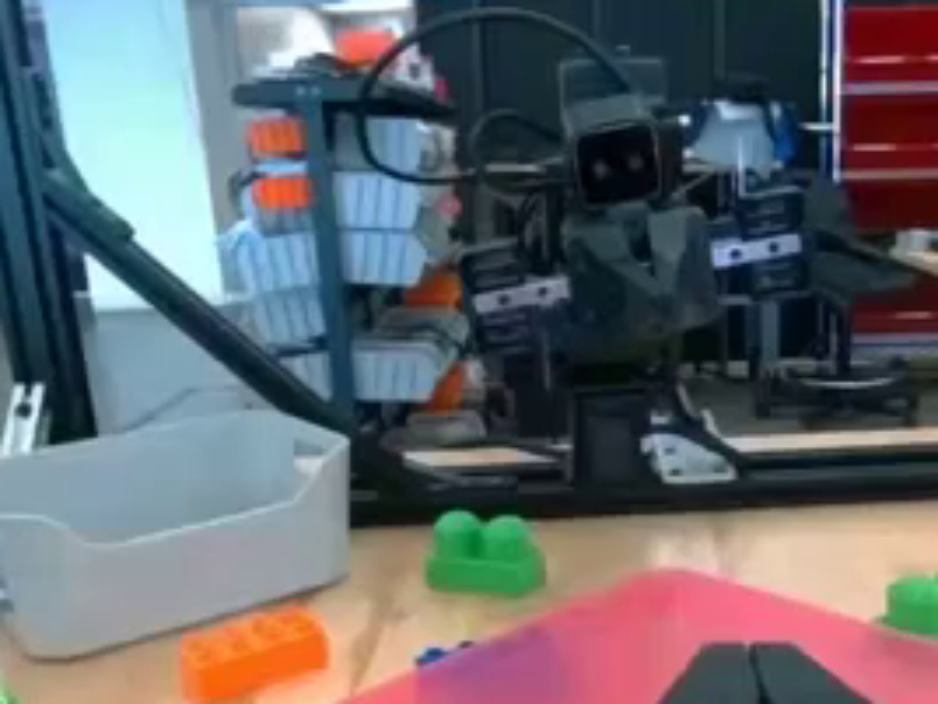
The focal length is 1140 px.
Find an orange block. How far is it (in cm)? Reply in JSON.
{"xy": [253, 649], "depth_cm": 53.3}
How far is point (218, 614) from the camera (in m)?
0.613
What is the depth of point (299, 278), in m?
2.818
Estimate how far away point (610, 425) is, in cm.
75.5
